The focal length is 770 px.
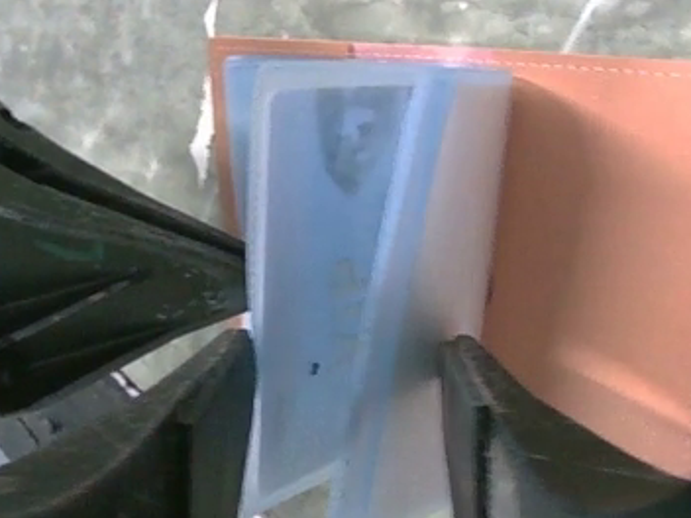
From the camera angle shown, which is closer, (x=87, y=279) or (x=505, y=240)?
(x=505, y=240)

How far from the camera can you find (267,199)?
140 mm

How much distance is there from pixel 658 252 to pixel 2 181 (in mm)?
147

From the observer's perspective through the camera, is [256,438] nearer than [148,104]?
Yes

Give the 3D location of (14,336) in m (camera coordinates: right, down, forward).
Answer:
(-0.084, 0.020, 0.199)

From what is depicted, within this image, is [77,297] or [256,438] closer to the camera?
[256,438]

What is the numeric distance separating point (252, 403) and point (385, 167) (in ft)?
0.170

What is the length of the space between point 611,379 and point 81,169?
0.474 ft

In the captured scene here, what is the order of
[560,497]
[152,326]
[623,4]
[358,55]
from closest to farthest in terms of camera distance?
[560,497] < [623,4] < [358,55] < [152,326]

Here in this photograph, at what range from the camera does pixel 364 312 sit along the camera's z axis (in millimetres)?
153

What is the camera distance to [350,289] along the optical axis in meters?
0.157

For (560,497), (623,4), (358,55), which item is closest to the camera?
(560,497)

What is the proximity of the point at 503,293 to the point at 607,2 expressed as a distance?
0.066m

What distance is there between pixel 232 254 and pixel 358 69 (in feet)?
0.293

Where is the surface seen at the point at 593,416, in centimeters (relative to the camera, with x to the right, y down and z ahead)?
(5.4, 3.4, 16.5)

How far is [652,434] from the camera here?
15.6 centimetres

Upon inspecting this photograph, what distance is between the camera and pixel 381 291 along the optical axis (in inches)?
5.93

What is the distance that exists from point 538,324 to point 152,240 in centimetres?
10.0

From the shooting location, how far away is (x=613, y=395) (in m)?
0.161

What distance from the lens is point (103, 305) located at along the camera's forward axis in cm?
20.7

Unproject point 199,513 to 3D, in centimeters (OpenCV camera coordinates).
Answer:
(-1.9, 3.4, 10.3)

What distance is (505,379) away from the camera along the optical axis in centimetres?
11.4

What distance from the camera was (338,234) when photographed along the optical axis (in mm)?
151
